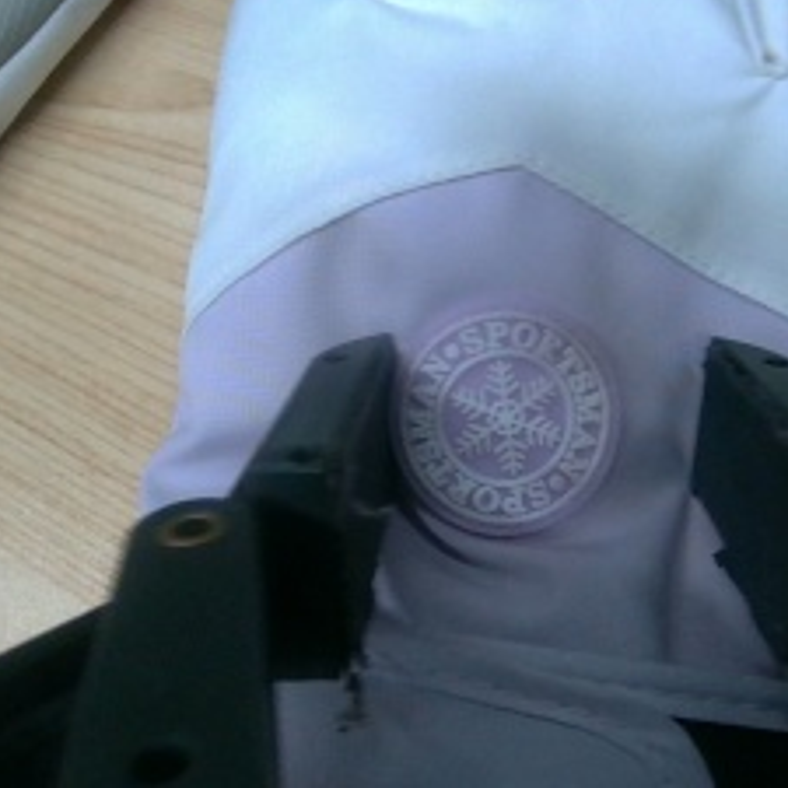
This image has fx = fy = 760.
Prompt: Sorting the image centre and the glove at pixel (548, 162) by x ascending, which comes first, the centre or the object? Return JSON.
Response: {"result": "the centre"}

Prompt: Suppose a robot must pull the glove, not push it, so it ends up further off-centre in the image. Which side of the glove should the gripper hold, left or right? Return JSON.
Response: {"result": "right"}

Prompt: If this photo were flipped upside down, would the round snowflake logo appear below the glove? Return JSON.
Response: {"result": "no"}

